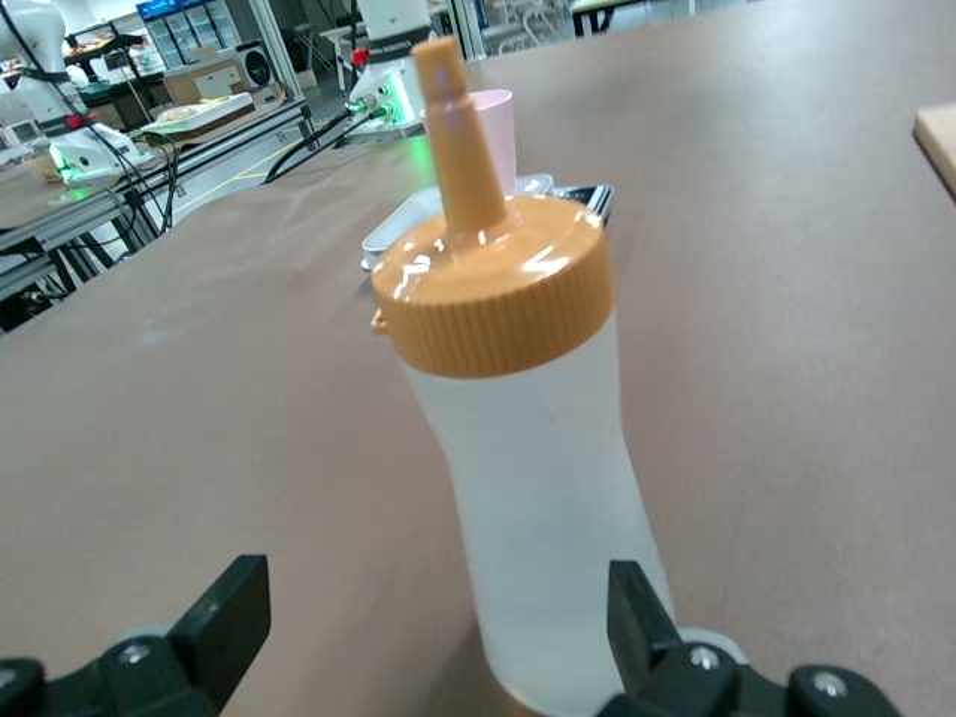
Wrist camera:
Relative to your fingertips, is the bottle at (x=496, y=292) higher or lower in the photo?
Higher
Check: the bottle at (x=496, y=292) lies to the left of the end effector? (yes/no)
No
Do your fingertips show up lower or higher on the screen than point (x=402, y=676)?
Higher
